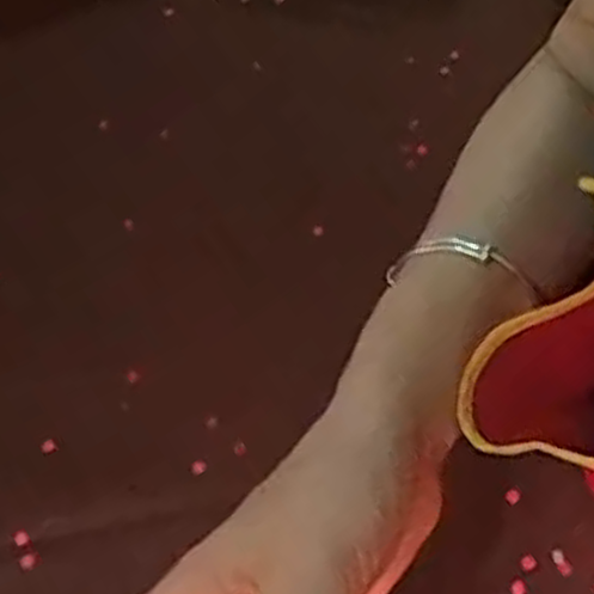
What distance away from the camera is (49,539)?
0.402 meters

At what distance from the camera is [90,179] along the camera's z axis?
0.556 meters

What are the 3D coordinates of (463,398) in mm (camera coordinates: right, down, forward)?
(55, 33, 304)

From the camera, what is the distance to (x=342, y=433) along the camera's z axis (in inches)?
11.01

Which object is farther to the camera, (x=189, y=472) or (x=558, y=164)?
(x=189, y=472)

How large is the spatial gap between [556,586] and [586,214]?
14.1cm

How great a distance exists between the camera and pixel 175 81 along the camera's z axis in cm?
55.0

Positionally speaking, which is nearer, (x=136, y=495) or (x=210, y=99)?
(x=136, y=495)

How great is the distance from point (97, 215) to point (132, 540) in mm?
229

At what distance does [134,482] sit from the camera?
16.17 inches

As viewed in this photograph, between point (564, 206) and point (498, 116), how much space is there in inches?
2.17

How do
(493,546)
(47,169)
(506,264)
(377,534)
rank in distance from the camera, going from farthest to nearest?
(47,169), (493,546), (506,264), (377,534)

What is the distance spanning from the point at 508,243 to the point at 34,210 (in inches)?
12.32

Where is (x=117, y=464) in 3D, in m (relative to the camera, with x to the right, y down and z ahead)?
(-0.078, 0.073, 0.417)

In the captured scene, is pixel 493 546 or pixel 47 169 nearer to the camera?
pixel 493 546

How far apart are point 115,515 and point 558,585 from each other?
7.25 inches

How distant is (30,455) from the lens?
41.9cm

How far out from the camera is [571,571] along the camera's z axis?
13.92 inches

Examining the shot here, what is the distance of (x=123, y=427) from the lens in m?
0.425

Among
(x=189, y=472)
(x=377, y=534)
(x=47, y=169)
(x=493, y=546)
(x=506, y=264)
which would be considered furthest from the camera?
(x=47, y=169)

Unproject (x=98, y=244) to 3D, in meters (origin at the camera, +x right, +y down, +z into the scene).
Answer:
(-0.120, -0.033, 0.568)

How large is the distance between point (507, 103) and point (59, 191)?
0.948ft

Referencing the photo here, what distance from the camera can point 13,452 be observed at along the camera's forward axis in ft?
1.379
